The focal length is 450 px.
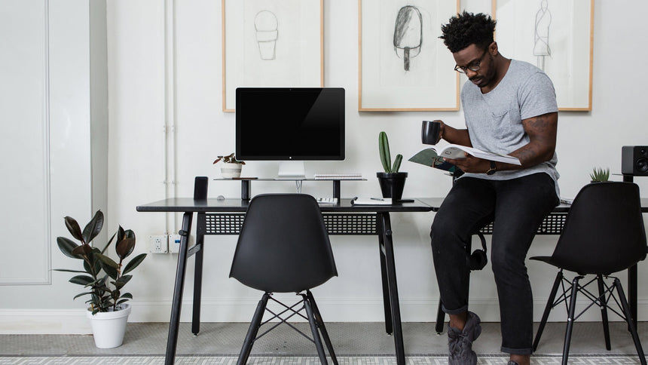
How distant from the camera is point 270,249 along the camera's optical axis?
1628mm

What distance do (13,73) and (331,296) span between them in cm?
206

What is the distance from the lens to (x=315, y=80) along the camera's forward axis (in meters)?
2.49

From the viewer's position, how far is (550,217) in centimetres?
213

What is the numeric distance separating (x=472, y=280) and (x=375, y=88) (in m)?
1.22

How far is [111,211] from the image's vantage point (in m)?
2.55

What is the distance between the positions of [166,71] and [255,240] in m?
1.37

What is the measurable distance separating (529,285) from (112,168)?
2.19m

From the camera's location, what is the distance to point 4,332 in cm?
236

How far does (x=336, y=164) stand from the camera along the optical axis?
2547 mm

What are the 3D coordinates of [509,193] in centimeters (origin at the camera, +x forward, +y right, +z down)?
(176, 72, 4)

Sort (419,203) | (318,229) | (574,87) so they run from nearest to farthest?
(318,229)
(419,203)
(574,87)

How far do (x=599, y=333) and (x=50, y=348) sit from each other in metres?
2.76

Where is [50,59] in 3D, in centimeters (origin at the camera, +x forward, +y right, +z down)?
(234, -142, -64)

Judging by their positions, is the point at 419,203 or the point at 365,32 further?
the point at 365,32

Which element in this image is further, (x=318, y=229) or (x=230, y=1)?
(x=230, y=1)

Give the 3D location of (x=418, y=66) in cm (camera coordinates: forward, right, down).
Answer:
(250, 52, -64)

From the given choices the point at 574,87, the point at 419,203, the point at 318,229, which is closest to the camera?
the point at 318,229

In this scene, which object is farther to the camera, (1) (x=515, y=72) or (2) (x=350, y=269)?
(2) (x=350, y=269)

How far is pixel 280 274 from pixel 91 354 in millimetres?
1137

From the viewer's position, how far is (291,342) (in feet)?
7.25

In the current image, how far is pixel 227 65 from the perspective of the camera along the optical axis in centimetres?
250

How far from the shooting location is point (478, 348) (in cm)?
214
